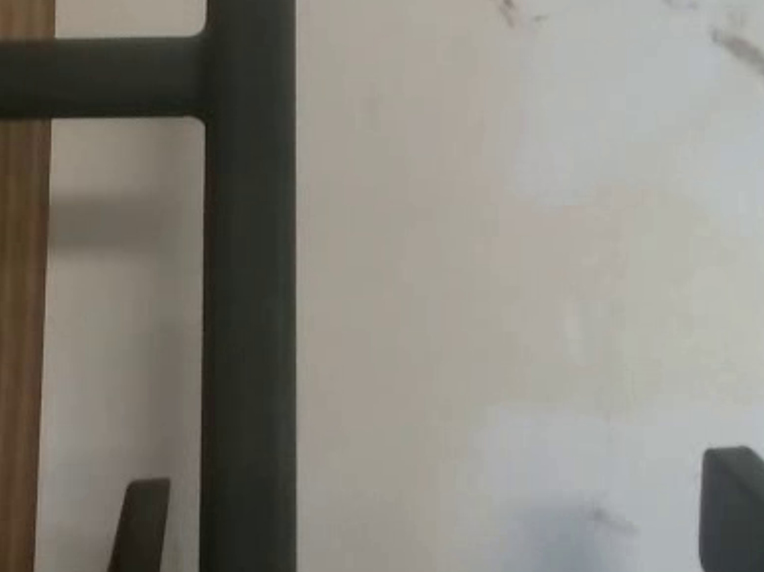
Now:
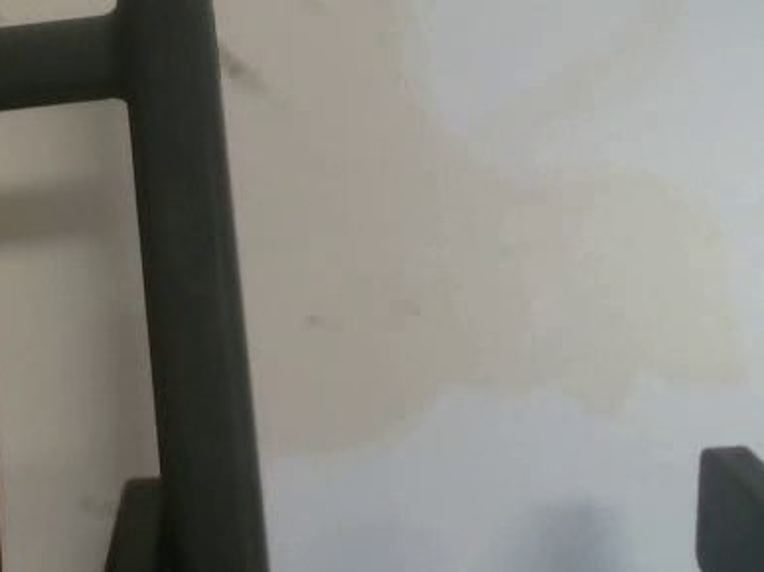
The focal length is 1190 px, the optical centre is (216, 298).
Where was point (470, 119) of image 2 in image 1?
out of view
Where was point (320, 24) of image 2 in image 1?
out of view
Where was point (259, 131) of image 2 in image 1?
out of view
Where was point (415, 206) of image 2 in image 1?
out of view
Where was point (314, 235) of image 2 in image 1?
out of view
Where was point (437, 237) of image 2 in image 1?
out of view
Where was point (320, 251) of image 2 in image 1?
out of view
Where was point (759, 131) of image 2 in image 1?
out of view
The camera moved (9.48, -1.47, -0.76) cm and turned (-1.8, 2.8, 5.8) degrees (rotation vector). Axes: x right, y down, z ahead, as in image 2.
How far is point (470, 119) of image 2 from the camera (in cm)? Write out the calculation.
Match in image 1: out of view, so can't triangulate
Depth by eye ≈ 25.3 cm
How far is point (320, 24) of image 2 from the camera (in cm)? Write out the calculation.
Match in image 1: out of view, so can't triangulate
Depth by eye ≈ 26.0 cm
